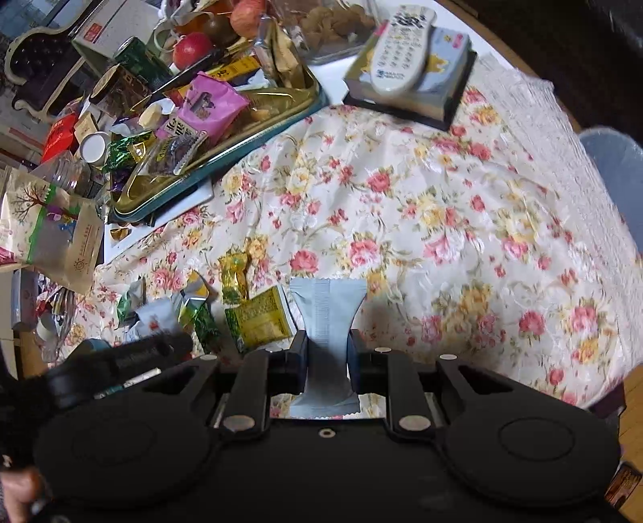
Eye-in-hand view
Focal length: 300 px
- distant one of the spot at x=323, y=478, the spot at x=213, y=269: The spot at x=213, y=269
- depth reading for the grey sachet at x=327, y=314: 13 cm
- sensor-to-spot at x=402, y=15 distance: 24 cm
- point-to-point distance the spot at x=402, y=15–the grey sachet at x=327, y=314: 34 cm
- range to the spot at x=414, y=233: 26 cm
- distance the spot at x=365, y=195 to the spot at x=403, y=294: 10 cm
- the spot at x=365, y=195 depth from viewpoint: 28 cm
- camera-to-spot at x=414, y=221 distance: 26 cm
